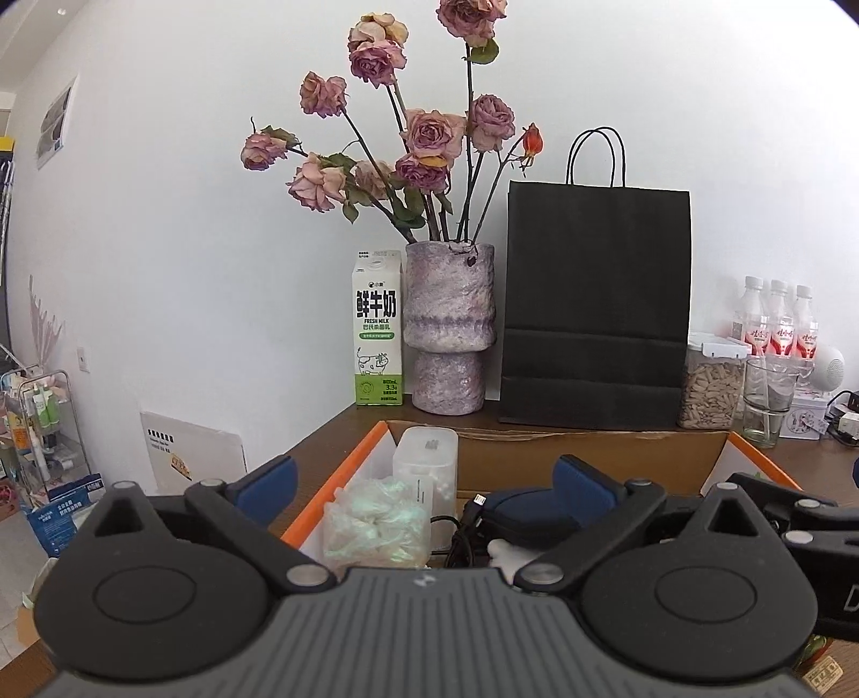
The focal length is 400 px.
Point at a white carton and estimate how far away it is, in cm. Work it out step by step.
Location: (377, 296)
Edges: (376, 252), (378, 405)
Apparent size = sqrt((378 - 376)^2 + (405 - 252)^2) = 153 px
True size: about 23.5 cm
Depth = focal length * true size / apparent size = 400 * 23.5 / 153 = 61.4 cm
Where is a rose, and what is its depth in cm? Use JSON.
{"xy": [314, 185], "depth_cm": 43.8}
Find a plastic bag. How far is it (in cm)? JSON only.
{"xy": [374, 524], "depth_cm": 19.5}
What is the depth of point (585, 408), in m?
0.511
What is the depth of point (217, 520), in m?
0.073
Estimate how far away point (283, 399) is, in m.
0.790
